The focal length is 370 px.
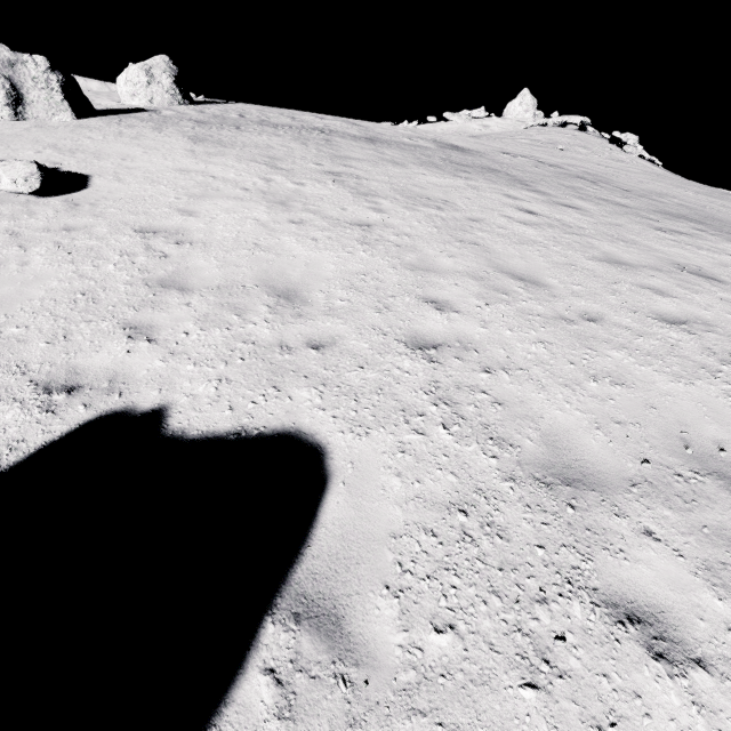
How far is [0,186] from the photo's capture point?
25.9ft

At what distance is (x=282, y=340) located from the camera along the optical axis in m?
4.71

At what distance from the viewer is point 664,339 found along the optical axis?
527 centimetres

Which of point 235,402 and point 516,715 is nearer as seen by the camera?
point 516,715

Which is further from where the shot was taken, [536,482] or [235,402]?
[235,402]

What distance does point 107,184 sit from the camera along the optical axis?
28.9ft

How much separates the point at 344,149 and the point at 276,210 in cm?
730

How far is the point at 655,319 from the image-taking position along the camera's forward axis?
5.71 metres

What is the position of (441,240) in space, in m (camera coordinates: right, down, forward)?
(1.56, -2.57, 7.52)

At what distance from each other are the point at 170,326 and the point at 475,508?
427 cm

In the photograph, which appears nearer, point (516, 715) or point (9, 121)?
point (516, 715)

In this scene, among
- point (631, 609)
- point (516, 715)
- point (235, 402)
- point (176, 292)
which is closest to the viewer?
point (516, 715)

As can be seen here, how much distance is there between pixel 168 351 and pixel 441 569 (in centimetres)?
382

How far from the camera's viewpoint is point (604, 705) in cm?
222

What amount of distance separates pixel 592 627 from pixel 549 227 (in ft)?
27.8

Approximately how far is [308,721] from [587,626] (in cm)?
192

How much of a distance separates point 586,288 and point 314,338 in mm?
4876

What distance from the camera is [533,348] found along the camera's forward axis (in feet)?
16.0

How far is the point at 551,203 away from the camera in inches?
416

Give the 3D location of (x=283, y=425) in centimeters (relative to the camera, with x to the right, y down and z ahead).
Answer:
(-82, 61, 369)

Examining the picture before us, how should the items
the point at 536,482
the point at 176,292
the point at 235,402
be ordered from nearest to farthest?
the point at 536,482 < the point at 235,402 < the point at 176,292

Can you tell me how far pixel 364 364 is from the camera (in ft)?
14.6

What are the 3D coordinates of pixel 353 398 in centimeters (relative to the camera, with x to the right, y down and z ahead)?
(-13, 36, 402)
